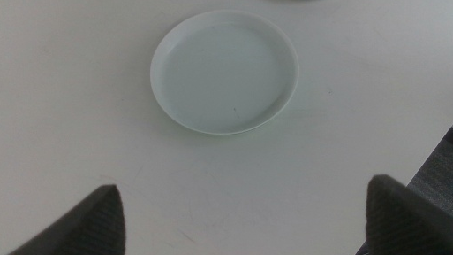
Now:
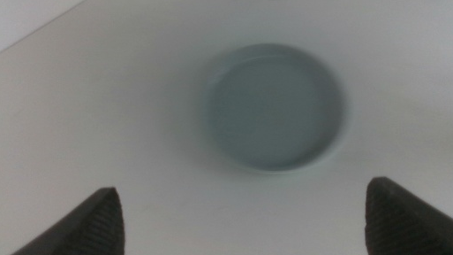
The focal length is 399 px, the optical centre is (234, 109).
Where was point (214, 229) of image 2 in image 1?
[171, 191]
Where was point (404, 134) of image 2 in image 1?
[354, 88]
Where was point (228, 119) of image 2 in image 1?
[182, 83]
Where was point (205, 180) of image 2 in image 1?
[161, 144]
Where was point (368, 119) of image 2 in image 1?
[320, 76]
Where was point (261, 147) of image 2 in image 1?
[216, 109]
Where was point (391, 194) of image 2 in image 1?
on the gripper
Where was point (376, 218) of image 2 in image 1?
on the gripper
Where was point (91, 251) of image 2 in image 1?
on the gripper
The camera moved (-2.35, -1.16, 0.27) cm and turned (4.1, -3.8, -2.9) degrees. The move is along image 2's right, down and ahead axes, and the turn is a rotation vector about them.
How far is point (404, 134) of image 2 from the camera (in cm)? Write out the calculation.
In image 1: (354, 88)
Lens distortion: small
With the camera's turn undone = (354, 88) rotated by (-4.1, 3.8, 2.9) degrees = (384, 123)
Shift in x = 384 - 404 = -20 px
Pixels from centre = 384 - 234 = 150 px
Depth = (focal length · move right - pixels from centre · move ahead) / shift = (399 · (-2.35) - 150 · 0.27) / (-20) = (-937.65 - 40.5) / (-20) = -978.15 / (-20) = 48.9 cm
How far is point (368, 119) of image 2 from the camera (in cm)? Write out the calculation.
In image 1: (320, 76)
Lens distortion: small
With the camera's turn undone = (320, 76) rotated by (-4.1, 3.8, 2.9) degrees = (349, 109)
Shift in x = 349 - 368 = -19 px
Pixels from centre = 349 - 234 = 115 px
Depth = (focal length · move right - pixels from centre · move ahead) / shift = (399 · (-2.35) - 115 · 0.27) / (-19) = (-937.65 - 31.05) / (-19) = -968.7 / (-19) = 51.0 cm
